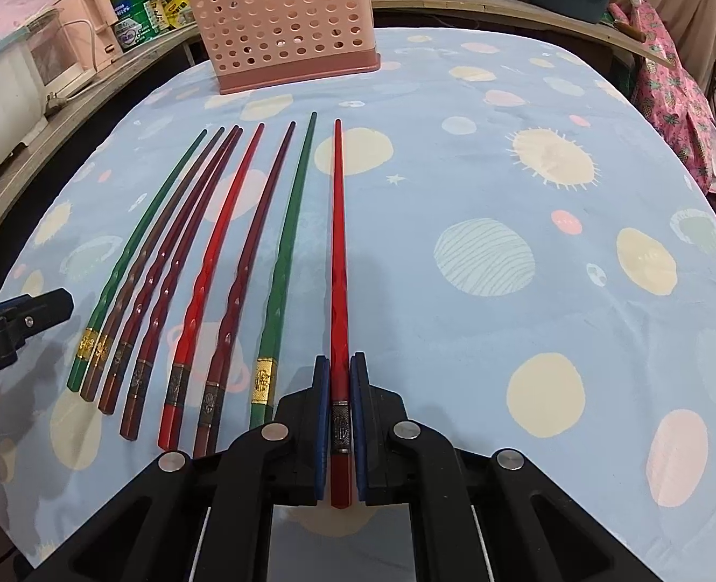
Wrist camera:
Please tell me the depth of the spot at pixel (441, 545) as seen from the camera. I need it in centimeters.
about 4.2 centimeters

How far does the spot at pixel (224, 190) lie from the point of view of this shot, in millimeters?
about 201 millimeters

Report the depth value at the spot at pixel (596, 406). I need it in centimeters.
about 10.4 centimeters

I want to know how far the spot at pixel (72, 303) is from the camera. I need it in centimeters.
about 13.9 centimeters

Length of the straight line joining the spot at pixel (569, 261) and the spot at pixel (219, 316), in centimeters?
about 17.3 centimeters

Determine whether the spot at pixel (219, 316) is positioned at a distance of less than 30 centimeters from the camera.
yep

